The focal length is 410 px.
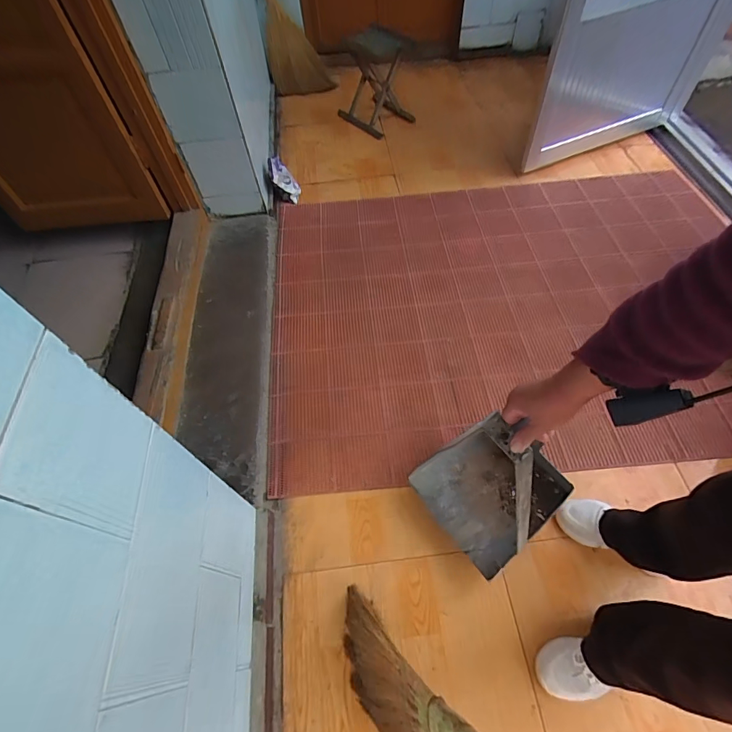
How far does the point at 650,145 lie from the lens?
5.523 feet

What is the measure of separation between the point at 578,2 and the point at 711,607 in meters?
1.61

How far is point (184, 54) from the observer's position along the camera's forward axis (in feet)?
3.69

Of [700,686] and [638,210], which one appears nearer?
[700,686]

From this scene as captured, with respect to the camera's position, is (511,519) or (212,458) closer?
(511,519)

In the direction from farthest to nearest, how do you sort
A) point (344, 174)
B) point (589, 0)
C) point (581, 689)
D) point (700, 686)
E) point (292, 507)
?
point (344, 174)
point (589, 0)
point (292, 507)
point (581, 689)
point (700, 686)

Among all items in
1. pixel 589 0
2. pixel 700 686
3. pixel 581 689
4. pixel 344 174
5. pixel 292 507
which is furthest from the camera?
pixel 344 174

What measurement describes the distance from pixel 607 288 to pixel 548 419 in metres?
1.05

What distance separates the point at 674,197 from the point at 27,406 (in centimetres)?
203.4

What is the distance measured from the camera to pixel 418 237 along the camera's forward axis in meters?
1.50

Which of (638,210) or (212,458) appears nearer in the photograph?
(212,458)

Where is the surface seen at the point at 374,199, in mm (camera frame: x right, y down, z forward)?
(32, -647, 1583)

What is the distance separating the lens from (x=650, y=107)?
1621 mm

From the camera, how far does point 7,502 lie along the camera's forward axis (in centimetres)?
31.5

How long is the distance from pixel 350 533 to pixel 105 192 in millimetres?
1355

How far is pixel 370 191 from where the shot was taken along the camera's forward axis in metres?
1.59

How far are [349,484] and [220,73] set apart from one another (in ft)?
3.99

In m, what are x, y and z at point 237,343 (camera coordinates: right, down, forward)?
(-0.396, -0.069, 1.254)

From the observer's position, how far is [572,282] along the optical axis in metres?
1.34

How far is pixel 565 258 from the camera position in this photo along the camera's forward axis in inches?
55.31

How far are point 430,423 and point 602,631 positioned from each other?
1.848 feet

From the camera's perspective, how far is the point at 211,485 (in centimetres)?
70.6

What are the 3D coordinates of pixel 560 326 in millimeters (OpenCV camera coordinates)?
(600, -121, 1254)
